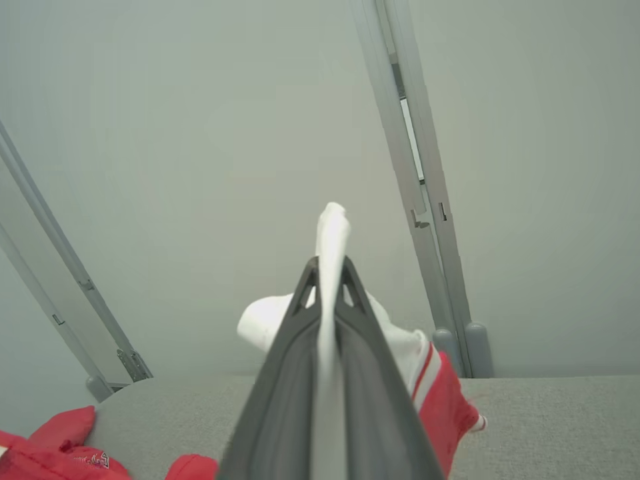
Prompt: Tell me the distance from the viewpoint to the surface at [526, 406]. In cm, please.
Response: 32.0 centimeters.

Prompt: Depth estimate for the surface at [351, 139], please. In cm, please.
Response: 51.5 centimeters.

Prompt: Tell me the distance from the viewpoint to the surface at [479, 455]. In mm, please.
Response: 286 millimeters.

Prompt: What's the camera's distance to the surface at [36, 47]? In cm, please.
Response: 62.4 centimeters.

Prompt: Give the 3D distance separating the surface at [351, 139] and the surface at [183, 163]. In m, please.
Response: 0.334 meters.

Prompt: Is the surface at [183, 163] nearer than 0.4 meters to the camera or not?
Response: No.

